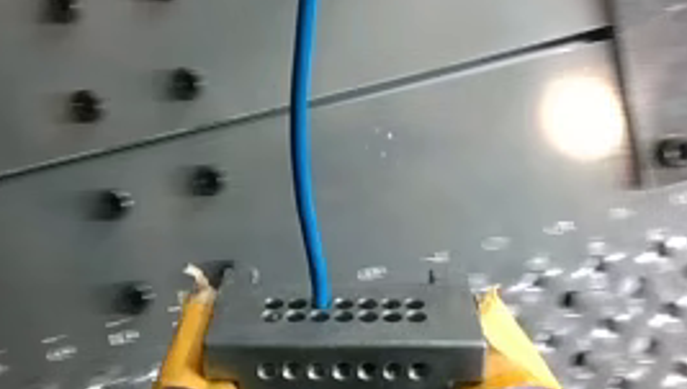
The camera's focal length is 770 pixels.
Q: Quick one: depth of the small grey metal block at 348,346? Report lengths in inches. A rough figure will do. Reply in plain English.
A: Along the camera's viewing axis, the small grey metal block at 348,346 is 4 in out.
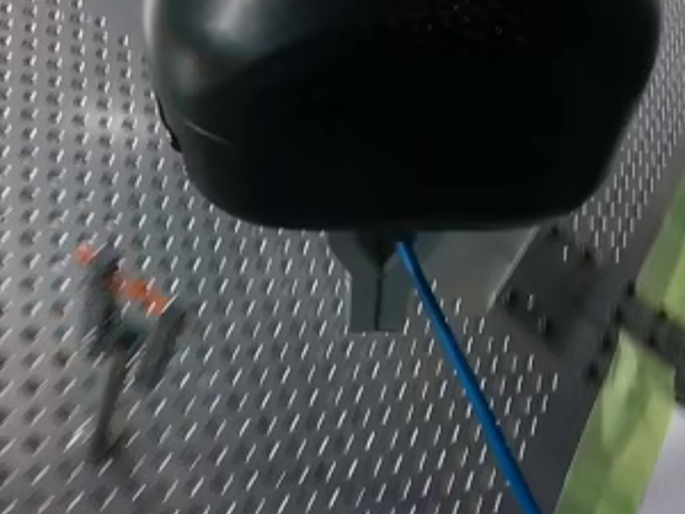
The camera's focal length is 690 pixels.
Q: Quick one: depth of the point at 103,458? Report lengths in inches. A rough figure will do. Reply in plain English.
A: Along the camera's viewing axis, the point at 103,458 is 13 in out.
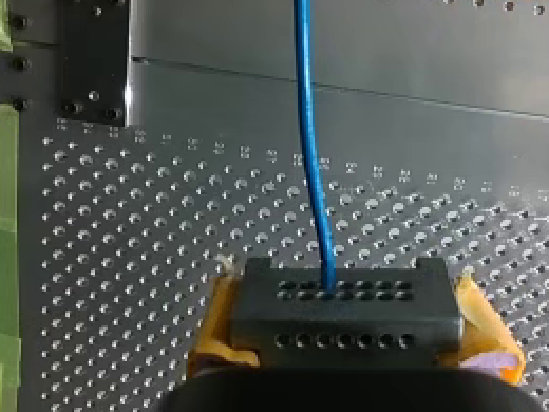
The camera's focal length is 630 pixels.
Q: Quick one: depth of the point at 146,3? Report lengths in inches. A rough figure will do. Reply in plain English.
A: Along the camera's viewing axis, the point at 146,3 is 18 in out.
